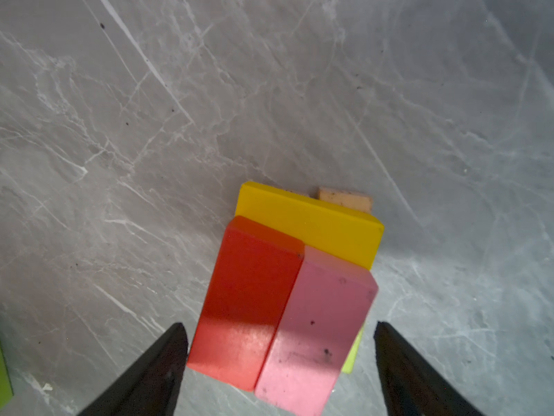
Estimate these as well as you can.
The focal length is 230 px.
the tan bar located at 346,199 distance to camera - 11 cm
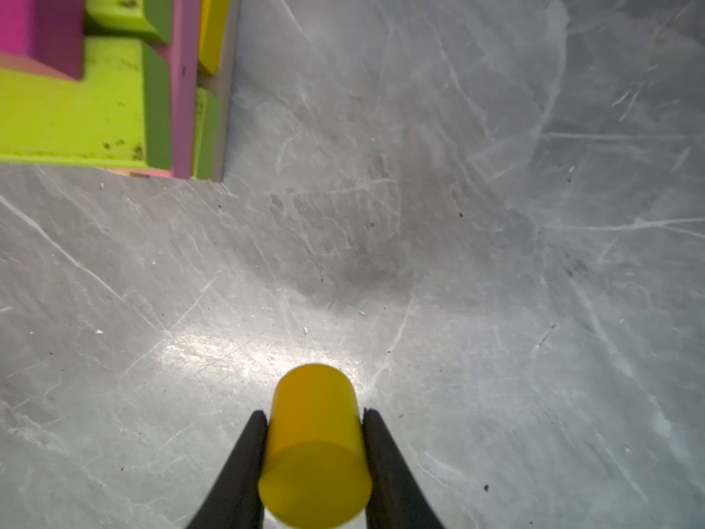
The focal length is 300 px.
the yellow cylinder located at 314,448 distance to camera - 7 cm
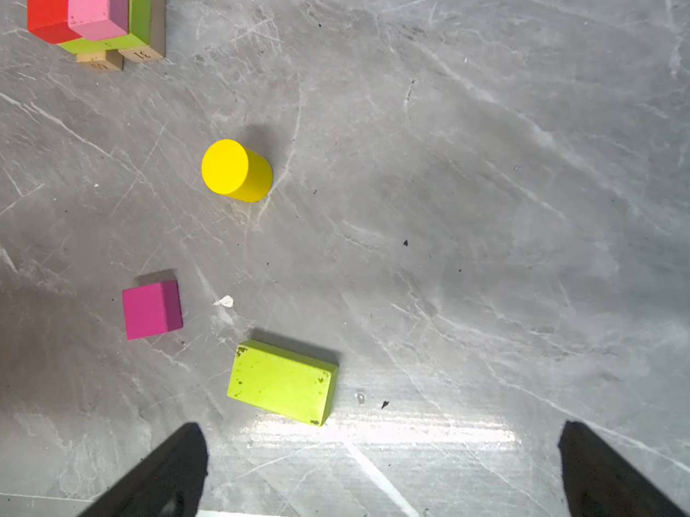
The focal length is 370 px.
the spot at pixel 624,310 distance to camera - 18 cm
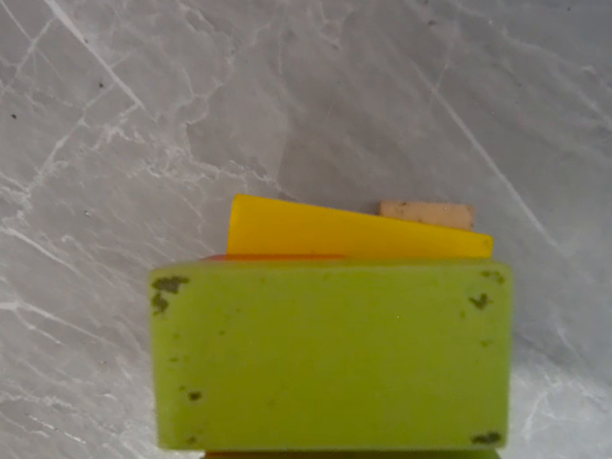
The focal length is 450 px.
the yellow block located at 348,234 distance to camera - 10 cm
